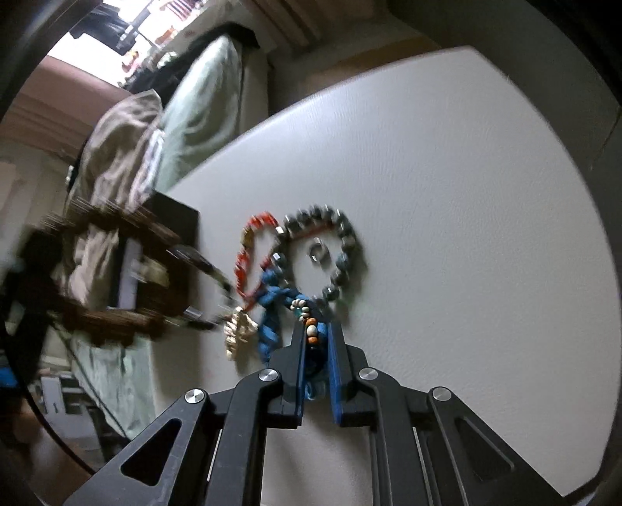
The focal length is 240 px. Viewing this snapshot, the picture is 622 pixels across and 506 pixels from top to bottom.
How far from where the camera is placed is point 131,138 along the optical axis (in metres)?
0.40

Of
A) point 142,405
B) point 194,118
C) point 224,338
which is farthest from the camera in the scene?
point 194,118

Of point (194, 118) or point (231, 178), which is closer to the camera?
point (231, 178)

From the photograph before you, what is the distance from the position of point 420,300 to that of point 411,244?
0.03 metres

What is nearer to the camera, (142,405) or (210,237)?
(210,237)

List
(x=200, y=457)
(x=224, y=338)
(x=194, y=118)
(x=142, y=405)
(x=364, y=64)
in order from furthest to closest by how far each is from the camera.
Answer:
(x=364, y=64)
(x=194, y=118)
(x=142, y=405)
(x=224, y=338)
(x=200, y=457)

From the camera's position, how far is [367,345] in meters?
0.12

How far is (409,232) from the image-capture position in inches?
4.91

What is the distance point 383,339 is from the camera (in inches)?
4.75

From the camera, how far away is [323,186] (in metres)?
0.16

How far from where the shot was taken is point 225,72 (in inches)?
22.16

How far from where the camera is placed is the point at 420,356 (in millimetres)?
109

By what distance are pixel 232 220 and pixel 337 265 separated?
11.4 cm

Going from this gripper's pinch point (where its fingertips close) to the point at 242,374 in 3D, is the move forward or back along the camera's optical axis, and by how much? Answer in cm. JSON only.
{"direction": "forward", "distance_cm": 3.2}

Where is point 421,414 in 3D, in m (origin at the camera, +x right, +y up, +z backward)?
(0.034, -0.047, -0.061)

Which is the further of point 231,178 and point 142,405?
point 142,405

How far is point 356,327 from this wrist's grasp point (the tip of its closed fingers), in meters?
0.02

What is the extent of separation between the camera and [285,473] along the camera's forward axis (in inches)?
4.96

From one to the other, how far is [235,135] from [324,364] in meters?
0.63

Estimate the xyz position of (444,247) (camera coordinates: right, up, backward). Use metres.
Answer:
(0.068, 0.011, -0.113)

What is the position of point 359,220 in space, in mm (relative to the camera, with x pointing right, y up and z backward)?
(27, 29, -141)

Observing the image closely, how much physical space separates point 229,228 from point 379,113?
0.16 meters

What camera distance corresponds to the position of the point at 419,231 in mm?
122

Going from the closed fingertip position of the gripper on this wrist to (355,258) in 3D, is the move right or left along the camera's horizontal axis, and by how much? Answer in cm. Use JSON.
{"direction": "right", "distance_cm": 2.2}

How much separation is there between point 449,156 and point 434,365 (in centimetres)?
12.0

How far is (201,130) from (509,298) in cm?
59.8

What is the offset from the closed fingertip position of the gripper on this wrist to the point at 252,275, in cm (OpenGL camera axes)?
(-4.7, 3.1, -4.6)
